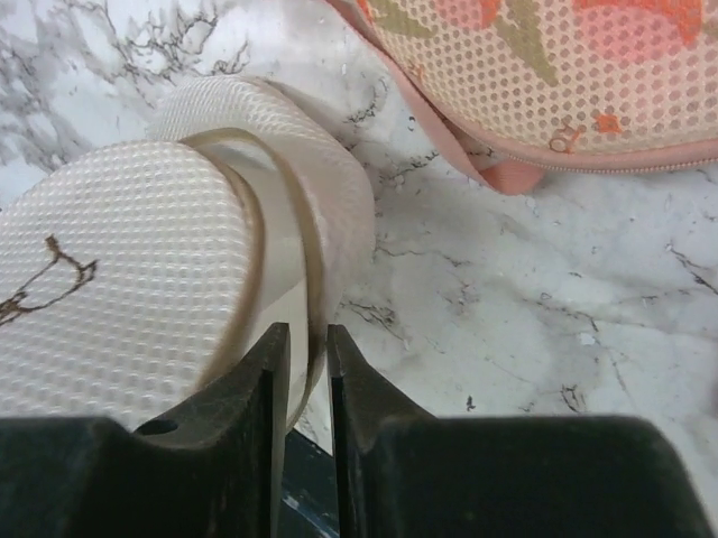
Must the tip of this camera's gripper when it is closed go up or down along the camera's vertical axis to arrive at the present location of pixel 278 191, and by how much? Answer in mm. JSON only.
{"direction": "up", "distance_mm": 45}

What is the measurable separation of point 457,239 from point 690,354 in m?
0.094

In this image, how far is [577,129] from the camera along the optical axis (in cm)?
13.4

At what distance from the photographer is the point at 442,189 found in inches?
8.27

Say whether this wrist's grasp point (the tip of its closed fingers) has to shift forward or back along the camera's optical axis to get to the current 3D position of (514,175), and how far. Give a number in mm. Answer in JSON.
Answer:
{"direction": "forward", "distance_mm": 27}

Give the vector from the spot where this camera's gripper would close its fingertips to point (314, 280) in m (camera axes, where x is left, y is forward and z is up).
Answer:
(-0.001, 0.011, 0.015)

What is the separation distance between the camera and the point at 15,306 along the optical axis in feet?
0.502

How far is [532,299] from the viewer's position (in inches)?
8.06

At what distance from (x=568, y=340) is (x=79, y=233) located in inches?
7.48

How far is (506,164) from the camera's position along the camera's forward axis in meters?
0.175

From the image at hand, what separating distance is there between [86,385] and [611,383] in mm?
190

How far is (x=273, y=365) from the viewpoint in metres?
0.105

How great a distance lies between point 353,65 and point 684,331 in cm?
16.6

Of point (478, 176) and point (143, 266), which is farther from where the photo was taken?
point (478, 176)

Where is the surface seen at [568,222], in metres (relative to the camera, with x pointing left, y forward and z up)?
(-0.078, 0.188, 0.018)

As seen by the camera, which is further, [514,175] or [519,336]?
[519,336]

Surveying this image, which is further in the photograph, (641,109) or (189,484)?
(641,109)

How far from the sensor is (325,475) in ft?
1.026

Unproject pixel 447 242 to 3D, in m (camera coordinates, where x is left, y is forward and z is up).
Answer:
(-0.038, 0.216, 0.012)

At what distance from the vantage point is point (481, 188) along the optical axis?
0.201m

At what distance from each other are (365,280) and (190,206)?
11.5 centimetres

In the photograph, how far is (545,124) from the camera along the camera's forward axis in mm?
139

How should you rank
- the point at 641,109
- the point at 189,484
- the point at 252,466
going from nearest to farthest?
1. the point at 189,484
2. the point at 252,466
3. the point at 641,109

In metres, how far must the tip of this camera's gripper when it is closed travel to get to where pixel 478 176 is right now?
0.089

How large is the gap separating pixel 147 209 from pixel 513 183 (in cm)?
12.7

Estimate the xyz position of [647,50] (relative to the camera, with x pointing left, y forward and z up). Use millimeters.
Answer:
(-70, 121, 53)

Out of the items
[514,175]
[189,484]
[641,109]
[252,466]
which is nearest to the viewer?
[189,484]
